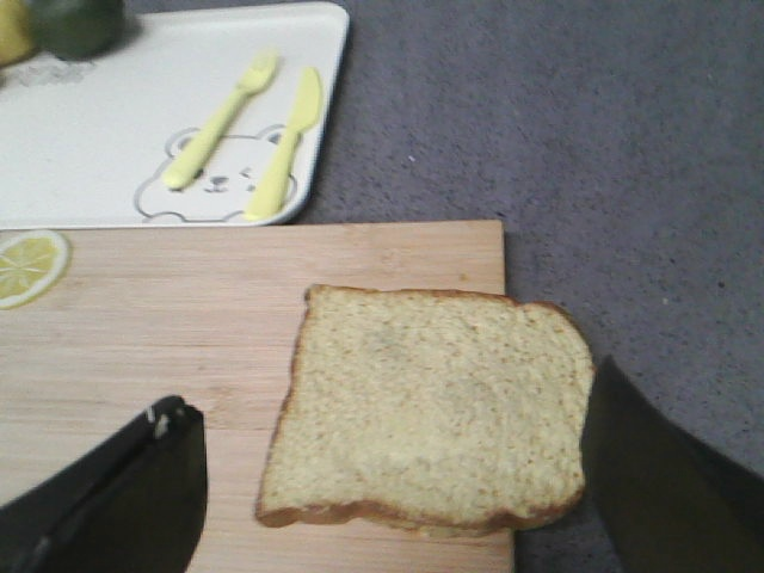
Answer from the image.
Q: teleop check: sideways distance from claw to the white tray at (91,131)? Give it in m. No need to be exact. Reply in plain English.
A: Something like 0.23 meters to the left.
Q: Straight-line distance, gripper fingertips to the wooden cutting board at (189,313)? Give it in m. No need to be exact. Reply in plain English.
A: Approximately 0.24 meters.
Q: How far would the fingers have to move in a straight line to touch the bread at (433,411)? Give it in m. No need to be exact. Reply in plain English.
A: roughly 0.15 meters
Q: Report the distance the white tray at (91,131) lies ahead of the fingertips along the gripper's heading. Give it in m. No need to be exact. Reply in plain English.
A: 0.38 meters forward.
Q: What's the image-vertical offset of the white tray at (91,131) from the gripper's line in the wrist camera? Give it in m. No need to be exact. Reply in plain English.
A: Should be 0.01 meters up.
